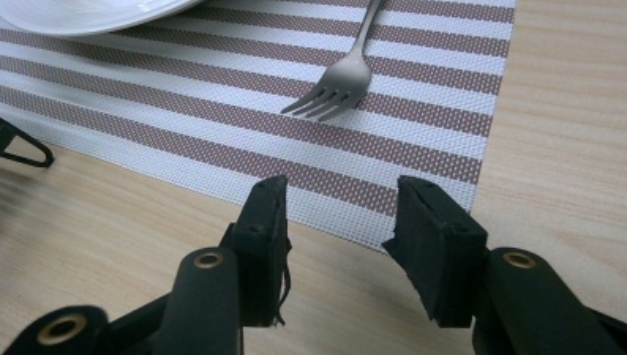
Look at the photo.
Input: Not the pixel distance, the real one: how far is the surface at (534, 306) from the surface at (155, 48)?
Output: approximately 8.9 in
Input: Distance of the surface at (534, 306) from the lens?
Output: approximately 2.2 in
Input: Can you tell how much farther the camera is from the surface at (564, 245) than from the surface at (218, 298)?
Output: approximately 2.4 in
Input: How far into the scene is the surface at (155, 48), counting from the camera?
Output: approximately 8.2 in
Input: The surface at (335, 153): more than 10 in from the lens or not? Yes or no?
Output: no
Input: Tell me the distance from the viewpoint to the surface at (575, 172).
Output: approximately 5.1 in
